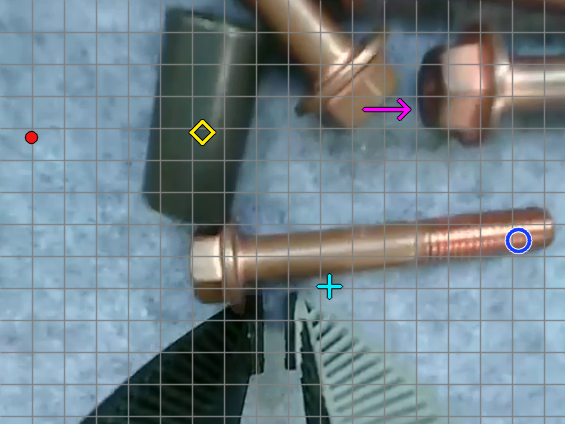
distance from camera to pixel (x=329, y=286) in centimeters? 12.8 cm
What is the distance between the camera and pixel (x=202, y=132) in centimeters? 10.1 cm
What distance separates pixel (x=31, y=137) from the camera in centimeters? 11.6 cm
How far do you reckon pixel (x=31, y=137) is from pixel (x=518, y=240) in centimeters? 11.3 cm
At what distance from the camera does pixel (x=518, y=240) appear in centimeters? 11.6 cm
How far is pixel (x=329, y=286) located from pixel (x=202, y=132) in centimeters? 5.2 cm
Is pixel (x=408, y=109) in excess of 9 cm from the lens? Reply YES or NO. YES
